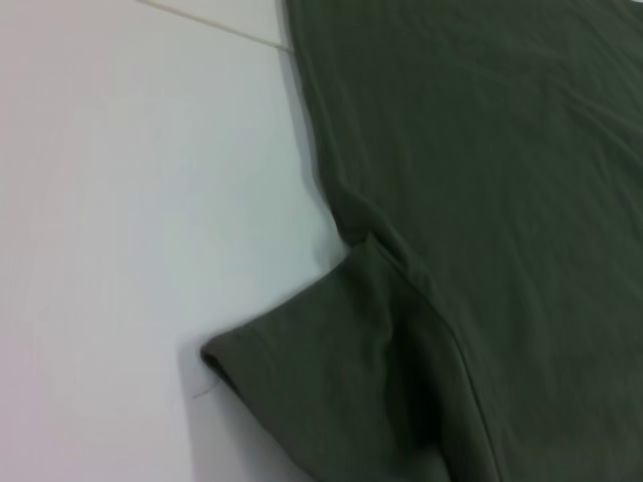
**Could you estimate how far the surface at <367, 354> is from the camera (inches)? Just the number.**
9.6

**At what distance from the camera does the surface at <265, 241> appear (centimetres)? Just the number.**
25.0

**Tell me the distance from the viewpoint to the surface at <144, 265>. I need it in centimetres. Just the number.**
21.7

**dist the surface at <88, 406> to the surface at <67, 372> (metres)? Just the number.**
0.012

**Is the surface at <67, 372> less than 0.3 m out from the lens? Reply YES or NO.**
YES

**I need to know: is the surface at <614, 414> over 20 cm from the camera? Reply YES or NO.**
YES

